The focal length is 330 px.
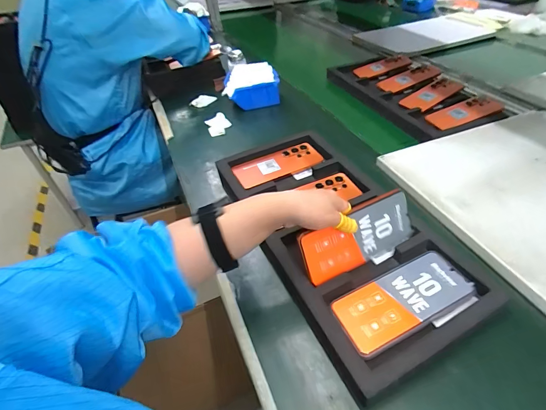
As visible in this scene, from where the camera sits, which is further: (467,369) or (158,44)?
(158,44)

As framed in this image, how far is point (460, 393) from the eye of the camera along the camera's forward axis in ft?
1.058

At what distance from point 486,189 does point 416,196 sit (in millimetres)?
120

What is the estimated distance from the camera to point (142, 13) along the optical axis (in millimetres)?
823

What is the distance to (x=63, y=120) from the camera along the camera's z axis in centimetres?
95.4

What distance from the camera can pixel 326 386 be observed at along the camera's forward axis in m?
0.351

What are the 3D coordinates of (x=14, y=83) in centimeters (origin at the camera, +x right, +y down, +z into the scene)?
(-83.0, -39.2, 115.6)

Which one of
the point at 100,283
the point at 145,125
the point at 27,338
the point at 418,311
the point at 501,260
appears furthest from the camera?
the point at 145,125

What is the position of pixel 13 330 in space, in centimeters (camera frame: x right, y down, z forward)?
(-15.4, 7.5, 21.3)

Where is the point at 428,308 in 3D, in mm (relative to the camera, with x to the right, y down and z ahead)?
(188, 125, 374)

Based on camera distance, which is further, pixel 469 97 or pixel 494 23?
pixel 494 23

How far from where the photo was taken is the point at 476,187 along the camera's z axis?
520mm

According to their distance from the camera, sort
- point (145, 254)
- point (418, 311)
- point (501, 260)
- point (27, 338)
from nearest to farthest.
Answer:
point (27, 338) → point (145, 254) → point (418, 311) → point (501, 260)

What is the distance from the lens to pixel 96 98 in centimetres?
94.8

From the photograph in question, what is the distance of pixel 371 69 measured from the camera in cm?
98.9

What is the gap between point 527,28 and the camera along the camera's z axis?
1.255 meters

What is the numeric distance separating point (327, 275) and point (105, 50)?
79.6cm

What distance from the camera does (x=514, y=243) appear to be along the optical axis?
43.1cm

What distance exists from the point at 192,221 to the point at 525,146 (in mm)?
647

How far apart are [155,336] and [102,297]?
10.1 centimetres

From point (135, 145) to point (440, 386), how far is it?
3.320 ft

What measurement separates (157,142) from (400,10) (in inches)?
56.23

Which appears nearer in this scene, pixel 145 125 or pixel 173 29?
pixel 173 29
